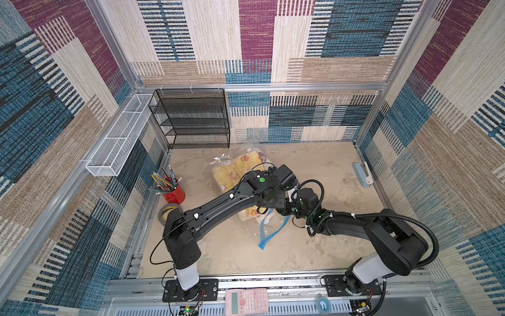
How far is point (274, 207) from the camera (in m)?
0.688
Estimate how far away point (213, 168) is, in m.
1.062
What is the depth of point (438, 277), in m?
0.741
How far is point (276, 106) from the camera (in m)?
1.073
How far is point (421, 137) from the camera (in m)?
0.786
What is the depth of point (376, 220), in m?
0.513
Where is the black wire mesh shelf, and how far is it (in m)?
(186, 117), 1.115 m
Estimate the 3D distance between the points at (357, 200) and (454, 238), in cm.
36.2
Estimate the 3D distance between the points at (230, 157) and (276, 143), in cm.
33.2
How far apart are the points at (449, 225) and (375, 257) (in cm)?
36.9
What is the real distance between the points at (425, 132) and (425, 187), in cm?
21.4
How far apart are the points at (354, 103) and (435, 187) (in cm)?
53.9
